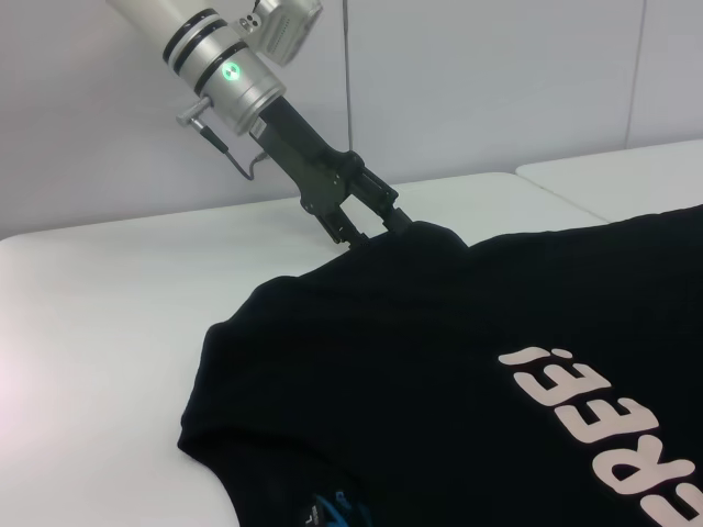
Q: From the viewpoint of this shot, is the pale wall located at column 494, row 77 under 500mm away? Write 1 for yes and 0 for no.
A: 0
Q: How far from the camera would you say point column 99, row 508 is? Use mm.
A: about 341mm
Q: Please give distance of point column 64, row 20 from the pale wall located at column 494, row 77. Use mm.
A: about 472mm
Q: Q: distance between point column 99, row 508 and point column 590, row 161? Use mm.
A: about 712mm
Q: Which has the lower depth value, point column 64, row 20 or point column 590, row 161?
A: point column 64, row 20
Q: Estimate how far from the lens point column 436, row 246 is. Use mm.
A: about 582mm
Q: How far is point column 289, row 313 from where the picture was taken? Use mm.
A: about 494mm
Q: Estimate the camera's range to point column 397, row 459. Use mm.
A: about 357mm
